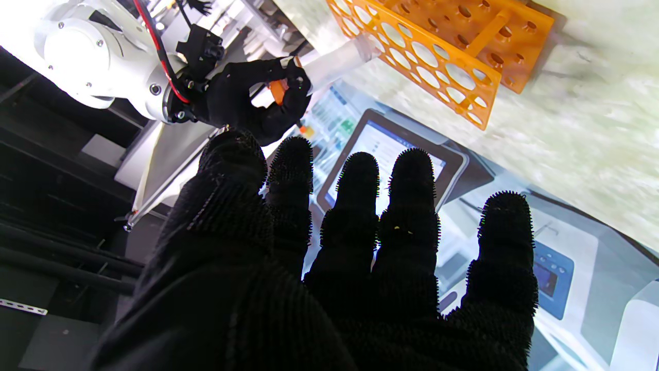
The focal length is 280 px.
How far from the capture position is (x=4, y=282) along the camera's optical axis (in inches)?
85.27

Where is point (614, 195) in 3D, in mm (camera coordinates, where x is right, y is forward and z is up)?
(306, 294, -12)

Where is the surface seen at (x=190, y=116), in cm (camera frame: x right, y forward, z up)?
(-15.2, 31.3, 7.6)

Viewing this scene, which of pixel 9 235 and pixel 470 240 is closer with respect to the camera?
pixel 470 240

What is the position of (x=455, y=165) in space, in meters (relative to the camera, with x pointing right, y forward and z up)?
(0.339, 0.737, 0.050)

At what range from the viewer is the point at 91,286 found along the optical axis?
106.99 inches

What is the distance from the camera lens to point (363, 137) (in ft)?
3.10

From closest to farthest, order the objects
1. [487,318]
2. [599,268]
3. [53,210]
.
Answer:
1. [487,318]
2. [599,268]
3. [53,210]

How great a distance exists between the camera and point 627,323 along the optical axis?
16.15 inches

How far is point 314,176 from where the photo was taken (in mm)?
974

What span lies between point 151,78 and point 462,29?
30.3 cm

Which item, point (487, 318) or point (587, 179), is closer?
point (487, 318)

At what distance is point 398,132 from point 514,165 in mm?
468

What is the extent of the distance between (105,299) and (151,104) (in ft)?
11.20

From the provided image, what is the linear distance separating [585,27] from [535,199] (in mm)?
512

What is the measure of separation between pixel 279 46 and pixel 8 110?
358.2cm

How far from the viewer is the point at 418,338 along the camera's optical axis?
0.08 m

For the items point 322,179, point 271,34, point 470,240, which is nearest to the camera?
point 470,240

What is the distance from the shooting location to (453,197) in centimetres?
69.6

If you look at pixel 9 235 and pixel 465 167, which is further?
pixel 9 235

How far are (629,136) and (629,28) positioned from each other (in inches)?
4.26

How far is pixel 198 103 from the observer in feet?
1.01

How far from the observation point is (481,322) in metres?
0.09
